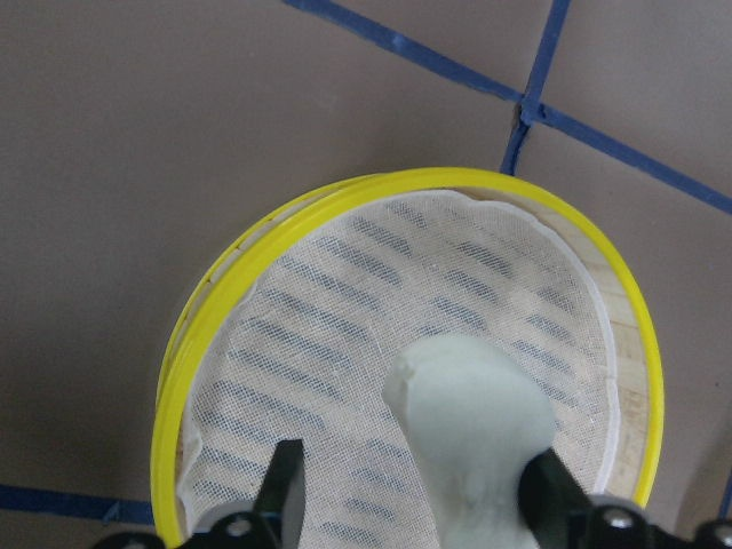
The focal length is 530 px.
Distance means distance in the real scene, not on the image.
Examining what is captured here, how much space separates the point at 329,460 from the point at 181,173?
0.145 metres

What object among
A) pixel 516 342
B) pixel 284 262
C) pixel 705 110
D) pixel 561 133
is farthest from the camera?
pixel 705 110

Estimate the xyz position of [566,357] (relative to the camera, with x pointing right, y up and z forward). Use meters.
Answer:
(0.098, -0.040, 0.263)

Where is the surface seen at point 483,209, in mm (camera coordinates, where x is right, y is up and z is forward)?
(53, 31, 244)

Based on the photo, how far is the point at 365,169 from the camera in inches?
10.00

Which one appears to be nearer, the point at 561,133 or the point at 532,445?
the point at 532,445

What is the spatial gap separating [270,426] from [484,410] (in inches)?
4.10

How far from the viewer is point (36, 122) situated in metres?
0.222

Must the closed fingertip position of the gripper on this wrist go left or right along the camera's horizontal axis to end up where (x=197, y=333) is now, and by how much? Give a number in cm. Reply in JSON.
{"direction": "left", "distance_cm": 7.7}

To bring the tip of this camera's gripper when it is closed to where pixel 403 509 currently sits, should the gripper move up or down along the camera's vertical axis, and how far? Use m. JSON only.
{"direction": "down", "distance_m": 0.051}

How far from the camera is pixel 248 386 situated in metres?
0.226

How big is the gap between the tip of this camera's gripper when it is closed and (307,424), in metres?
0.083

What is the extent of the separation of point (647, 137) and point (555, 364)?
0.139 meters

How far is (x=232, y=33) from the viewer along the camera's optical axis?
0.235m

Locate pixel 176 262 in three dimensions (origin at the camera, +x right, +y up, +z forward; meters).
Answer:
(-0.087, 0.006, 0.241)

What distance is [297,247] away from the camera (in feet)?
0.753

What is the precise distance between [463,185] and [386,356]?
83 mm

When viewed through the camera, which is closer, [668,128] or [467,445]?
[467,445]

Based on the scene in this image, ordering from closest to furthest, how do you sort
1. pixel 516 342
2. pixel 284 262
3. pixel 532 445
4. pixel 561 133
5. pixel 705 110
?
pixel 532 445 → pixel 284 262 → pixel 516 342 → pixel 561 133 → pixel 705 110

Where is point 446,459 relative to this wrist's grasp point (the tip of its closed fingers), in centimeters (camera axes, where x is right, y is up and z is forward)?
(1.1, 0.1, 0.3)

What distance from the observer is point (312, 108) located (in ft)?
0.811

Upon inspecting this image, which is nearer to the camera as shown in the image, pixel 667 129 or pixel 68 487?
pixel 68 487

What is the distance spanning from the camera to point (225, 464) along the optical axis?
0.223m

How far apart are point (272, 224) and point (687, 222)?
0.775 feet

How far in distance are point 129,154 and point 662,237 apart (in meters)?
0.281

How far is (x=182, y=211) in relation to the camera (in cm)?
24.0

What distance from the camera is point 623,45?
11.11 inches
